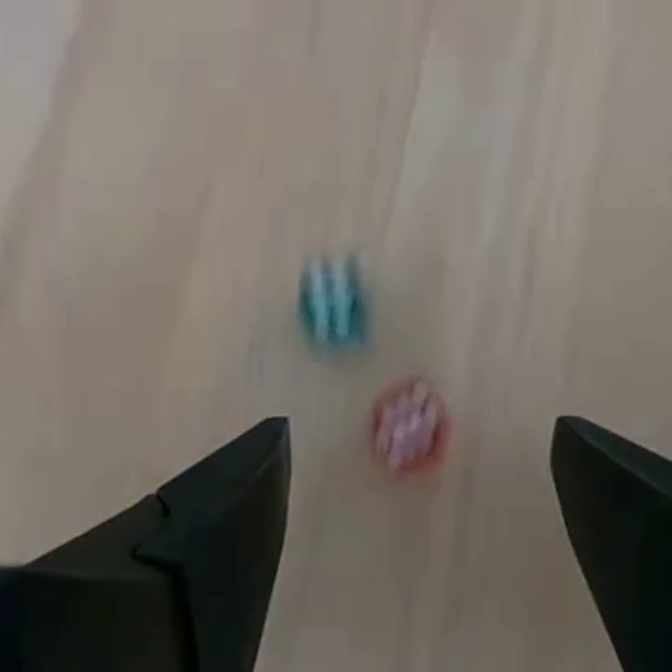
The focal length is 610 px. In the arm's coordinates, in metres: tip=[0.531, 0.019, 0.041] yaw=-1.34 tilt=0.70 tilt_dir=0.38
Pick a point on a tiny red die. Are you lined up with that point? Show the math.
Tiny red die: at (411, 428)
Going straight down, the gripper lands at: (424, 466)
Offset right in the picture ~ -0.002 m
Offset up in the picture ~ 0.009 m
Picture right, in the arm's axes = (cos(yaw), sin(yaw)) = (cos(-1.34), sin(-1.34)) = (0.229, -0.973)
Picture up, in the arm's axes = (-sin(yaw), cos(yaw)) = (0.973, 0.229)
Move = offset right * picture right + offset up * picture up = -0.002 * (0.229, -0.973) + 0.009 * (0.973, 0.229) = (0.008, 0.004) m
Goal = tip + move = (0.531, 0.019) + (0.008, 0.004) = (0.539, 0.023) m
Length of the move = sqrt(0.008**2 + 0.004**2) = 0.009 m
Lined up (within 0.02 m)? 0.009 < 0.02, so yes
